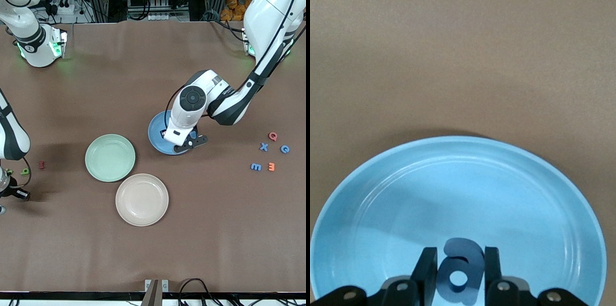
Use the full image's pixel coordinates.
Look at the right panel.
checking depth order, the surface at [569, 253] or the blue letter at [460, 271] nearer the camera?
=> blue letter at [460, 271]
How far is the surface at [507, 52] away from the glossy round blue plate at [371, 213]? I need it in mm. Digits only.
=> 139
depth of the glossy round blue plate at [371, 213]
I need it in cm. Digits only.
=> 20.2
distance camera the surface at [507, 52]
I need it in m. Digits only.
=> 0.180
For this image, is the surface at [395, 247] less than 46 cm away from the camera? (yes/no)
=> yes
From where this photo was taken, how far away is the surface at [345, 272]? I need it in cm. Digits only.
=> 20.7
